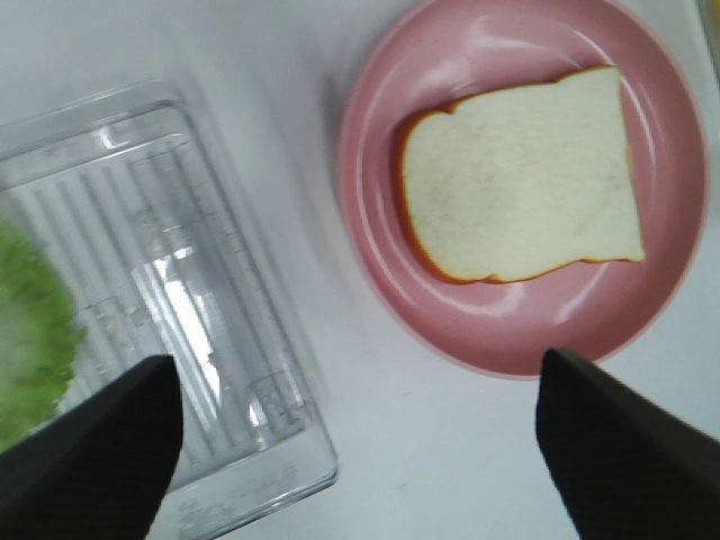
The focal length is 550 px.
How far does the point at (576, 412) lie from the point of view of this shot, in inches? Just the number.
4.0
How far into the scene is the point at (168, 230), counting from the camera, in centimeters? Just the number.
28.4
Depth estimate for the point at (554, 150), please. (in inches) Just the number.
11.6
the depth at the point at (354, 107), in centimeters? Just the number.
27.6
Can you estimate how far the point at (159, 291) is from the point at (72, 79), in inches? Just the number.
4.4
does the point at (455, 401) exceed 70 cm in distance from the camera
No.
